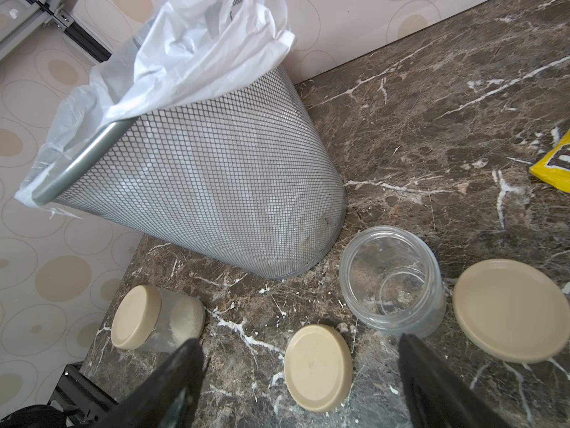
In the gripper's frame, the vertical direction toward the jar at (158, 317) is down.
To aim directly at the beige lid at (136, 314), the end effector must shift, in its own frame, down.
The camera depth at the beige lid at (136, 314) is 34 centimeters.
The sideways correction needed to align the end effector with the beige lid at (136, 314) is 24 centimeters to the left.
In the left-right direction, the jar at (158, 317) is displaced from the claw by 21 centimeters to the left.
